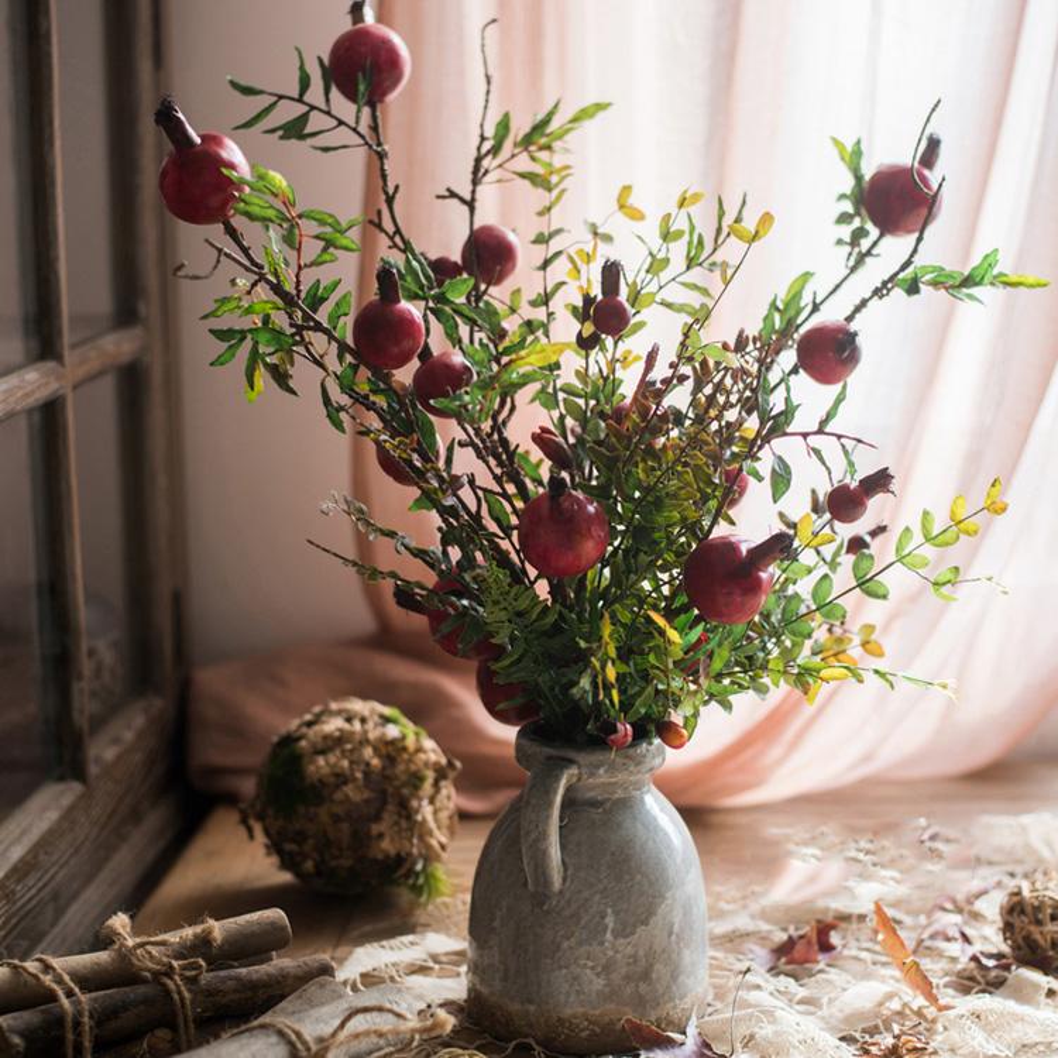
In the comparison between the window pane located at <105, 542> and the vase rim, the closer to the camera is the vase rim.
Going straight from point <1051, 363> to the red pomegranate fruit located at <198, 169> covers 2.3 feet.
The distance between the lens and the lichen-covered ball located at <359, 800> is 4.6 feet.
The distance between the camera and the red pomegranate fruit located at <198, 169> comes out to 3.4 feet.
